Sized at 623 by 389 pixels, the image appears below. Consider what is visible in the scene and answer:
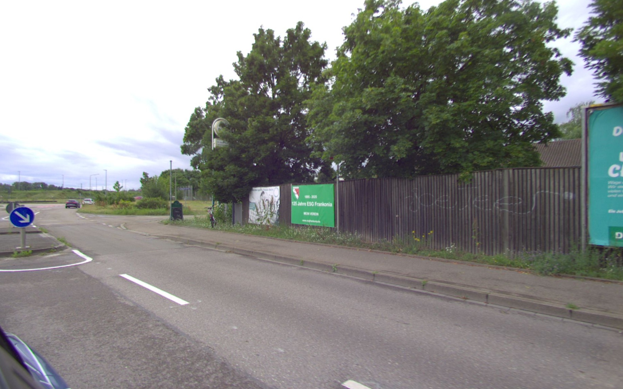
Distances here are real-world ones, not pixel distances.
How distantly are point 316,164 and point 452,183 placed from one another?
928 centimetres

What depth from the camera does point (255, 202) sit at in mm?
15653

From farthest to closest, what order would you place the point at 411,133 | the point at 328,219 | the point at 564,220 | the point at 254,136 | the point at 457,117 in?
the point at 254,136 > the point at 328,219 > the point at 411,133 > the point at 457,117 > the point at 564,220

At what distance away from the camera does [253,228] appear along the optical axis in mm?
14346

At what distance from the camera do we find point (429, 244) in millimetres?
8733

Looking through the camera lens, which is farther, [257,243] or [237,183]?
[237,183]

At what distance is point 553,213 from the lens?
6.96 metres

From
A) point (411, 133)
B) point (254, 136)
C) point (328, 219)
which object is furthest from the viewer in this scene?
point (254, 136)

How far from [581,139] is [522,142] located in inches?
126

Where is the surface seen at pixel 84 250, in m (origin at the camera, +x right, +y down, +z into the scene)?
(-6.86, 1.67, 10.01)

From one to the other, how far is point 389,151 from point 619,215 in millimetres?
4854

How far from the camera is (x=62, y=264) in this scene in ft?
26.0

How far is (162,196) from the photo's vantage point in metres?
43.0

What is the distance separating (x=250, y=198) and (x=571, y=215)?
40.1 feet

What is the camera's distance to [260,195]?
1540 centimetres

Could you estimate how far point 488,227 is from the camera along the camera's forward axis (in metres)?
7.79

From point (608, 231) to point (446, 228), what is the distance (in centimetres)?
308

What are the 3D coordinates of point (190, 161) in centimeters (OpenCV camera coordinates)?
(-954, -249, 2624)

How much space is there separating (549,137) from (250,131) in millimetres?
10640

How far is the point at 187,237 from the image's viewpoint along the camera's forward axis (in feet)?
43.6

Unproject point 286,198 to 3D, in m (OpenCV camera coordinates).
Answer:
(-1.06, 0.14, 13.94)

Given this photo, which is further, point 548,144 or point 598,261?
point 548,144

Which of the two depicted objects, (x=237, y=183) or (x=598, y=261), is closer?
(x=598, y=261)
